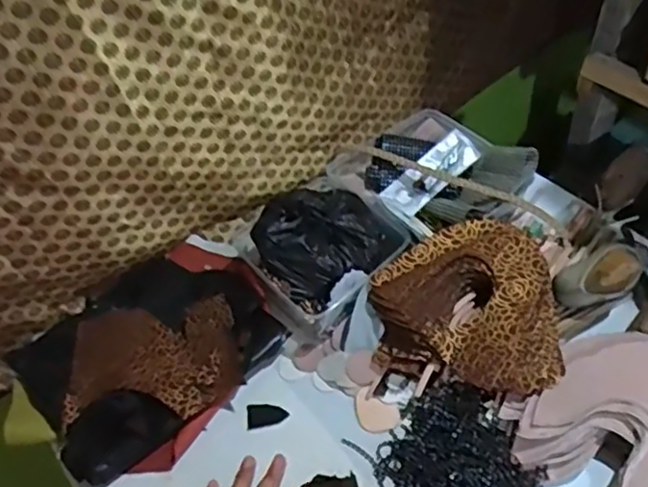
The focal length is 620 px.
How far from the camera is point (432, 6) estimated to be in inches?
33.00

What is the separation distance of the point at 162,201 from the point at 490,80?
59.9cm

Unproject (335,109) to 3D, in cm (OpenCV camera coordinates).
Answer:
(1.5, -17.6, 82.1)

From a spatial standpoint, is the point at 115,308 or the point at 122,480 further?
the point at 115,308

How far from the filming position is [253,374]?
0.691 m

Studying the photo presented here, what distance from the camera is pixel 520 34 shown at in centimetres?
103.3

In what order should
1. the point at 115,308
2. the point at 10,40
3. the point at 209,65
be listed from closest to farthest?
the point at 10,40 → the point at 209,65 → the point at 115,308

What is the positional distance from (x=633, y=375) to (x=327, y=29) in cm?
49.6

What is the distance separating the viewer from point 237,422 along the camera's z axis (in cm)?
65.5

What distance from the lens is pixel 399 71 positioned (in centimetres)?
86.0

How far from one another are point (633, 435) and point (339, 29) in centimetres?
53.6

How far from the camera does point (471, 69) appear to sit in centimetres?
96.8

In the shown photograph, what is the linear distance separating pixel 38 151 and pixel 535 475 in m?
0.562

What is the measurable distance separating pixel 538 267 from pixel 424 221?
0.588ft

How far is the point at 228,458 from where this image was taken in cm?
62.1

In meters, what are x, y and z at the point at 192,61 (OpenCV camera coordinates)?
(-0.136, -0.189, 0.648)

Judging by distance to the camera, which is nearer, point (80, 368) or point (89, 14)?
point (89, 14)

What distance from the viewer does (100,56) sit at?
58.2 cm

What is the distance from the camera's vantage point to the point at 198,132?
27.85 inches

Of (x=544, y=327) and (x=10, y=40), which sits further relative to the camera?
(x=544, y=327)

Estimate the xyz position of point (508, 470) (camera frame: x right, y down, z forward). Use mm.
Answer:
(173, 213, 586)

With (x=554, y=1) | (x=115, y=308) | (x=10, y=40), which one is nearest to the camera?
(x=10, y=40)

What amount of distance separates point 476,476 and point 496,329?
0.464 ft
